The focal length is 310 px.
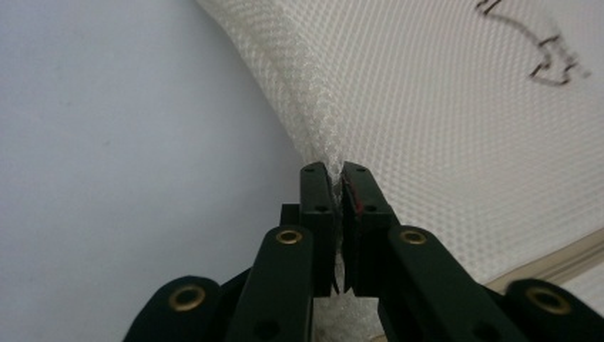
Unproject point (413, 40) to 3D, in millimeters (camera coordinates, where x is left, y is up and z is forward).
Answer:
(-76, 89, 210)

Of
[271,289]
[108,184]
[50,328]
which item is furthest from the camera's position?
[108,184]

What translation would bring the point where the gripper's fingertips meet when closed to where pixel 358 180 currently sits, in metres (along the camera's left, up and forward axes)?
(-0.007, 0.005, -0.021)

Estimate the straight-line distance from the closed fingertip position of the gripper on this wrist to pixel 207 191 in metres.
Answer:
0.064

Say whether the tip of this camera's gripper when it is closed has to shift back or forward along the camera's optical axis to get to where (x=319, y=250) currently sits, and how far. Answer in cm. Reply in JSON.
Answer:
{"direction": "back", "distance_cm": 3.6}

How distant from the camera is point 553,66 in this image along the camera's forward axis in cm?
23.3

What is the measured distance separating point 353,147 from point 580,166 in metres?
0.150

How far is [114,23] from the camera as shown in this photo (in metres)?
0.183

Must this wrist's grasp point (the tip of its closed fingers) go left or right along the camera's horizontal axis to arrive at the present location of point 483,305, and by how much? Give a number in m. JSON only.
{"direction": "right", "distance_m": 0.021}

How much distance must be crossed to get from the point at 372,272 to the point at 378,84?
139 millimetres

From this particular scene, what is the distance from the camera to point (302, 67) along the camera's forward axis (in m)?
0.124

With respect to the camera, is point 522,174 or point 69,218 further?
point 522,174

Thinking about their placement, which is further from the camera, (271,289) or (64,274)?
(64,274)

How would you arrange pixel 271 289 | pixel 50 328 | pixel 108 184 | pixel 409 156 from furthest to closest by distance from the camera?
1. pixel 409 156
2. pixel 108 184
3. pixel 50 328
4. pixel 271 289

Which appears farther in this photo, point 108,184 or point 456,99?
point 456,99

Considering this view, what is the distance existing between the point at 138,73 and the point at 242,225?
0.105 m

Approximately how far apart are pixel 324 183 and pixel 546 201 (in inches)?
6.28

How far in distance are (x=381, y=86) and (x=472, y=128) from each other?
0.062m

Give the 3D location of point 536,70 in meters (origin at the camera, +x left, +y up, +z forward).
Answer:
(-0.173, 0.074, 0.226)

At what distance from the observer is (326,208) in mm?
79

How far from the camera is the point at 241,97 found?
0.174m

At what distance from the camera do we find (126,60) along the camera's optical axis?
17.2 centimetres

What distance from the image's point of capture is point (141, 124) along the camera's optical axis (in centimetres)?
15.7

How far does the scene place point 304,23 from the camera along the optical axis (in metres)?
0.193

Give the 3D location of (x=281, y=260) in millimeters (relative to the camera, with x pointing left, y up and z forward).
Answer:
(4, -18, 63)

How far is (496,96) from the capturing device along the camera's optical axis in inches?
8.10

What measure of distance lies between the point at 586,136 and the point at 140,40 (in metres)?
0.292
